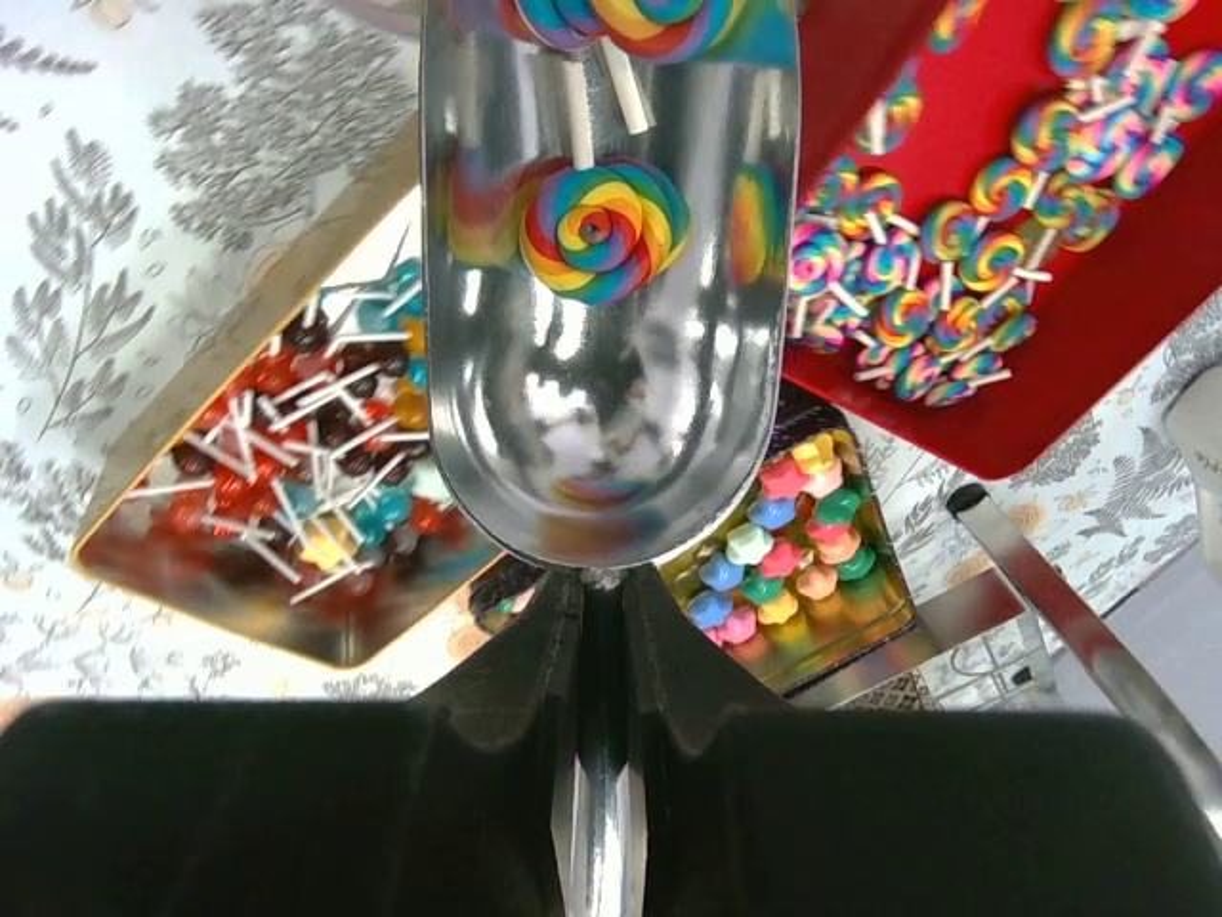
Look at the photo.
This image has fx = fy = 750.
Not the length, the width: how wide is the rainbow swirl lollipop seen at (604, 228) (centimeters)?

2.4 cm

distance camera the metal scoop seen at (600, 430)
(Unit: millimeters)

118 mm

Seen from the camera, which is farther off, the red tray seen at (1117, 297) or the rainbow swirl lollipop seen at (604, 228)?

the red tray

